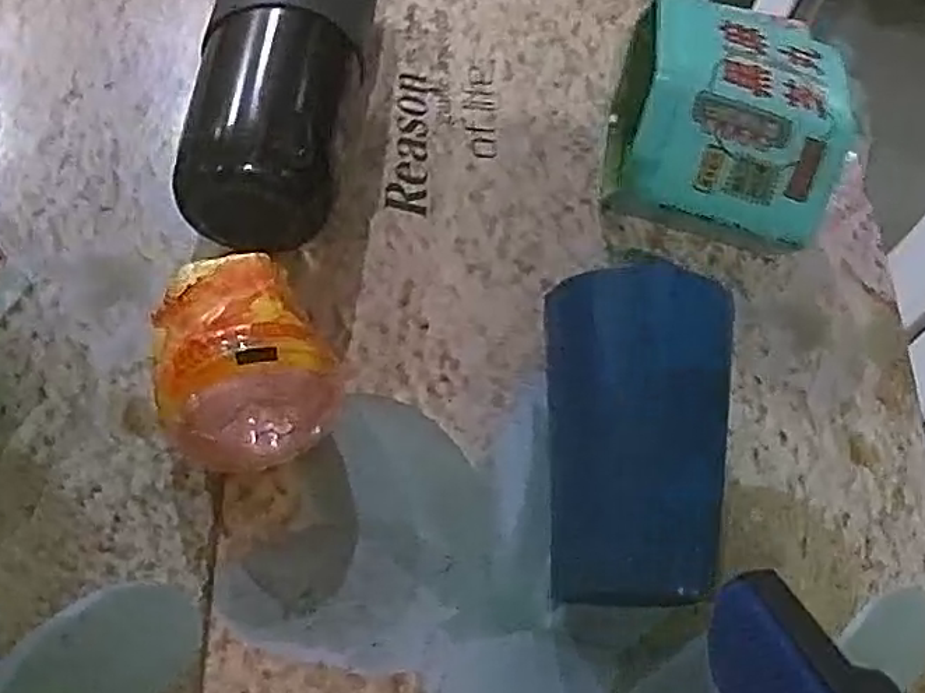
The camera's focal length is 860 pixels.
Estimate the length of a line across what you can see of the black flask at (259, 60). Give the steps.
True span ≈ 7.2 cm
Opposite edges: (200, 45), (359, 85)
Span in the image = √((359 - 200)² + (85 - 45)²) = 164 px
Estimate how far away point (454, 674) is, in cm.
30.2
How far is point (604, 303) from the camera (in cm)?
30.0
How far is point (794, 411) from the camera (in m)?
0.359
